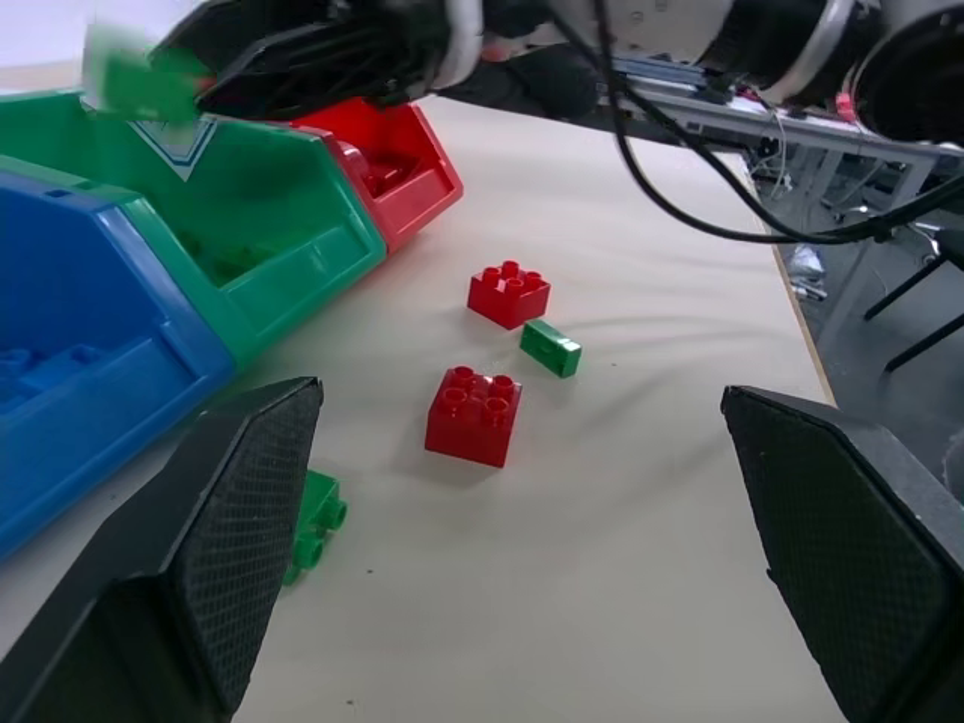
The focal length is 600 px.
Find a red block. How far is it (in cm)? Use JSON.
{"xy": [473, 410], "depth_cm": 21.9}
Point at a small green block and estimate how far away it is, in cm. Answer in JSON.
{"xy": [550, 347], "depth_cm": 27.9}
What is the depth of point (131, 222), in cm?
18.1
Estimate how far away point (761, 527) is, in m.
0.09
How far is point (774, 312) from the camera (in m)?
0.37
